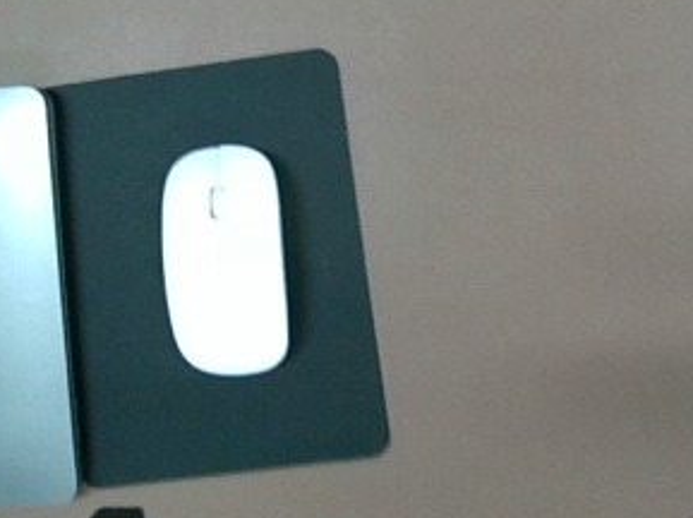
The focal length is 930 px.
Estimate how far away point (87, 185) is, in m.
0.469
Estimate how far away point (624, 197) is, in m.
0.464
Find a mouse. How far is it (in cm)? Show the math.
Position in the image: (226, 257)
Endpoints: (215, 148), (233, 375)
Size in pixels = √((233 − 215)² + (375 − 148)²) = 228 px
Actual size ≈ 11.4 cm
Depth = focal length × actual size ÷ size in pixels = 930 × 11.4 ÷ 228 = 46.5 cm
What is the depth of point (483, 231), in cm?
46.7
